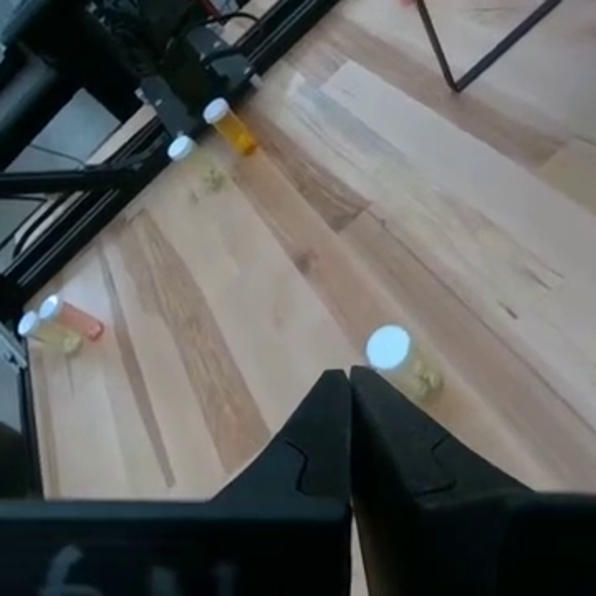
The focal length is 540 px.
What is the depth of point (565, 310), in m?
0.32
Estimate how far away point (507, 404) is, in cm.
31.3
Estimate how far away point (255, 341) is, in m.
0.45
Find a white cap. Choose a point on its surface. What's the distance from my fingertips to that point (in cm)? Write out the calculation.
Where the fingertips would meet: at (343, 392), depth ≈ 10.9 cm
White cap: at (389, 341), depth ≈ 30.4 cm
Forward = object depth - fingertip depth = 30.4 - 10.9 = 19.5 cm
Right of the fingertips ≈ 4.5 cm
Down from the fingertips ≈ 0.5 cm
Straight-line distance = √(forward² + right² + down²) = √(19.5² + 4.5² + 0.5²) = 20.0 cm
